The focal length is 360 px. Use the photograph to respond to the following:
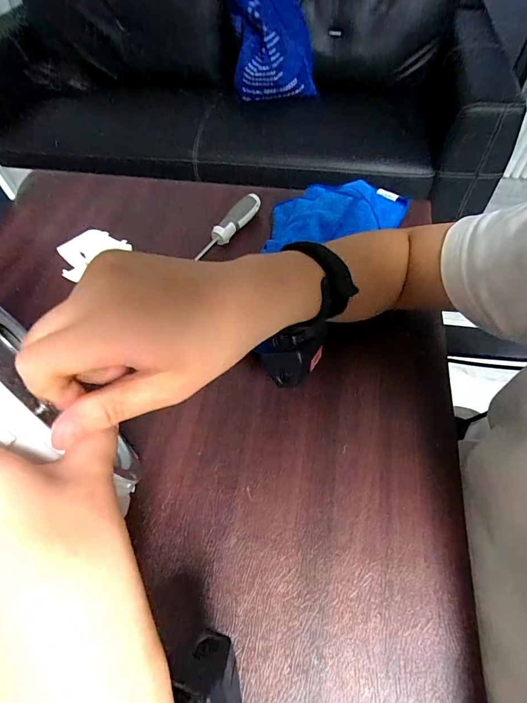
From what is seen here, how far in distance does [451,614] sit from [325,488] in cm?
11.9

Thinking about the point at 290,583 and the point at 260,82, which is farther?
the point at 260,82

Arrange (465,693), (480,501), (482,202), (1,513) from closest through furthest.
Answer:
(1,513) < (465,693) < (480,501) < (482,202)

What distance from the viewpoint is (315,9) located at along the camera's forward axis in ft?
4.041

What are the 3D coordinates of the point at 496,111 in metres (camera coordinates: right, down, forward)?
(0.657, -0.673, 1.027)

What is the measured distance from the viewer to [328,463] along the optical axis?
1.019 feet

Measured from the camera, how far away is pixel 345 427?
0.322 meters

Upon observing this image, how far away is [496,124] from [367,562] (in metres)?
1.263

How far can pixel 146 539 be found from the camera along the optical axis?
0.287 metres

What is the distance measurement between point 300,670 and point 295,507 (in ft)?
0.335

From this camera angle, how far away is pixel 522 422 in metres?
0.253

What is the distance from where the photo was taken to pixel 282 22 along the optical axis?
119.6 centimetres

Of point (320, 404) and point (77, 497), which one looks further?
point (320, 404)

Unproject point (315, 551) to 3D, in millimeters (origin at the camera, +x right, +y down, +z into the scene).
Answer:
(40, 154, 275)

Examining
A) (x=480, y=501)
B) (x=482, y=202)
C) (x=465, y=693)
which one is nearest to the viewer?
(x=465, y=693)

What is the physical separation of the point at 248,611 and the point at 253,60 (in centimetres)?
146.4

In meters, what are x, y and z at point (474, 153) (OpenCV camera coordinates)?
(0.639, -0.598, 1.103)

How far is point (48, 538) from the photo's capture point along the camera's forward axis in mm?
120

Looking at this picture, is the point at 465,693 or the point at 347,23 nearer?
the point at 465,693

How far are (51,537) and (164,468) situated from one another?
19.9cm

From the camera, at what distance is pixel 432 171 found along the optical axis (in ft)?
3.800

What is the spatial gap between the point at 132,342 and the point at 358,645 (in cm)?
25.6

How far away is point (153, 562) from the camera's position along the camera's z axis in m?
0.275
